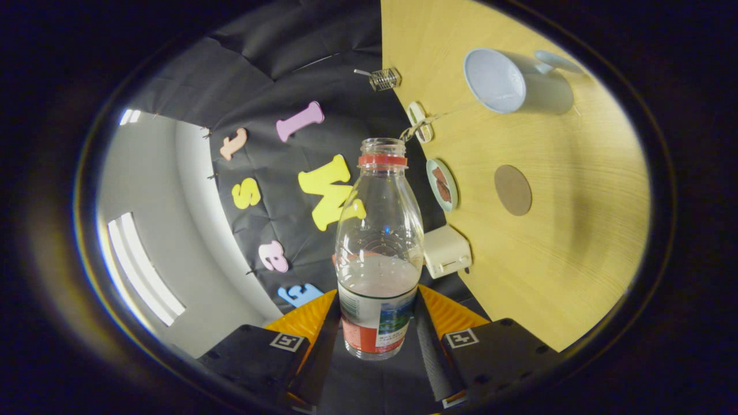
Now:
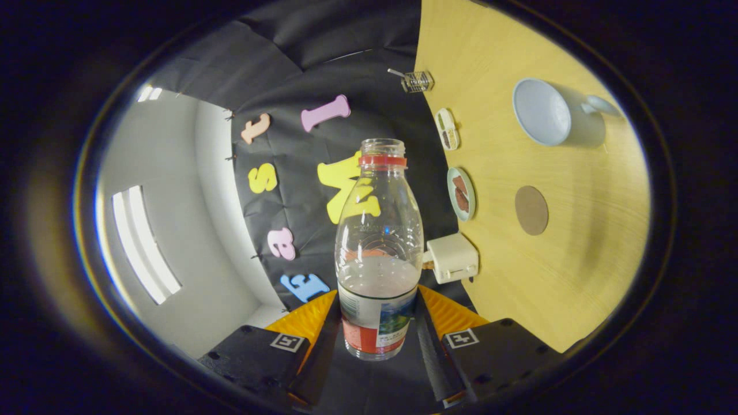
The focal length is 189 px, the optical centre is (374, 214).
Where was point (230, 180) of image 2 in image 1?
[215, 199]
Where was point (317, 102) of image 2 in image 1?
[291, 111]
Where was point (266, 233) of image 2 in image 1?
[256, 248]
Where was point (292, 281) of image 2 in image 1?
[289, 293]
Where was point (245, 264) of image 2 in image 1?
[241, 280]
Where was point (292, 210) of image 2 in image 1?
[279, 222]
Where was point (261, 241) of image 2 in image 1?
[253, 256]
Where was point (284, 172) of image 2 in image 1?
[266, 184]
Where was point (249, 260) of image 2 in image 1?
[244, 276]
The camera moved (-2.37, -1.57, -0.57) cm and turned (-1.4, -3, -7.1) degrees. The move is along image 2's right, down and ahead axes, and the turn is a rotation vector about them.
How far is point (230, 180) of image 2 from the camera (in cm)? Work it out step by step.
In image 1: (215, 199)
Lens distortion: too large to triangulate
Estimated depth ~ 129.9 cm
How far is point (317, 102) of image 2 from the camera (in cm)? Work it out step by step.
In image 1: (291, 111)
Lens distortion: too large to triangulate
Estimated depth ~ 87.0 cm
